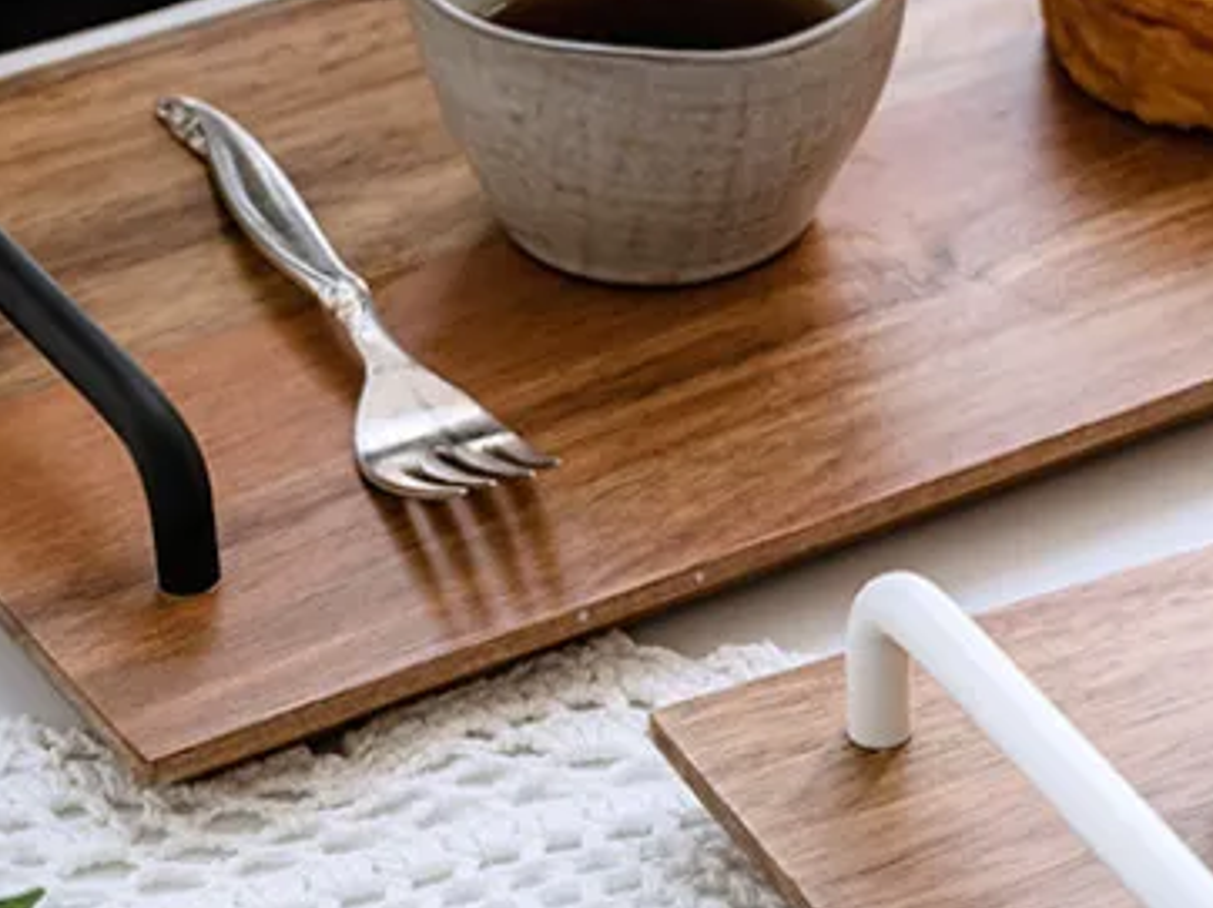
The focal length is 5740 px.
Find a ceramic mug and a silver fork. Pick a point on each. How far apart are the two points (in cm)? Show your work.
Ceramic mug: at (658, 108), depth ≈ 103.7 cm
Silver fork: at (397, 383), depth ≈ 102.7 cm
Difference across the image ≈ 6.8 cm
Depth difference = 103.7 - 102.7 = 1.0 cm
Total distance = sqrt(difference across the image^2 + depth difference^2) = sqrt(6.8^2 + 1.0^2) = 6.9 cm
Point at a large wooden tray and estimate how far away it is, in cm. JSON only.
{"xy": [792, 360], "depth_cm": 104.5}
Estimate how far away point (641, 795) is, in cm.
94.5
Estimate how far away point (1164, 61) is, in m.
1.10
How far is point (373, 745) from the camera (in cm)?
96.2
